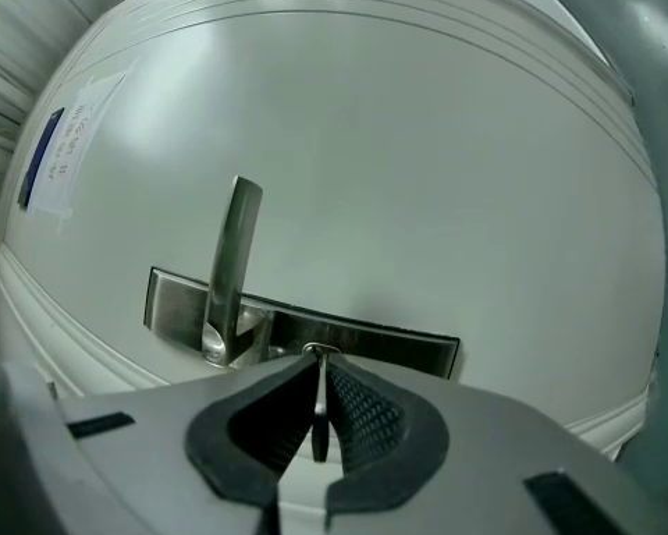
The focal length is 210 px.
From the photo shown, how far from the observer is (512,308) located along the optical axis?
0.589 feet

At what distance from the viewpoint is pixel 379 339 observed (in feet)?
0.557

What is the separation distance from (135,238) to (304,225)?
0.690ft

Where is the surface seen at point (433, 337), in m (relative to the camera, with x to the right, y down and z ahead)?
(0.089, 0.063, 0.175)

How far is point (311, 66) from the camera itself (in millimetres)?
193

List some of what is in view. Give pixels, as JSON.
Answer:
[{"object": "key", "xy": [317, 417]}]

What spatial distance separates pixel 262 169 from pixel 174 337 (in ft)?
0.635

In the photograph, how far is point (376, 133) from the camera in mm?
189

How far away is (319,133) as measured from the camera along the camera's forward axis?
0.624ft

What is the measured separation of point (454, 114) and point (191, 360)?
39.7cm

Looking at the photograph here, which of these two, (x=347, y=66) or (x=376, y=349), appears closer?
(x=376, y=349)

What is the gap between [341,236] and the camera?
187 millimetres

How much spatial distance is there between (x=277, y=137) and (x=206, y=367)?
0.250m

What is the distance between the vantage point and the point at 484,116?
7.35 inches

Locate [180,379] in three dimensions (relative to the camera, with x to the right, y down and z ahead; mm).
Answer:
(-168, 127, 187)

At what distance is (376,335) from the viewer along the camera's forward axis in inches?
6.70

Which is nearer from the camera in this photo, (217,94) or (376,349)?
(376,349)
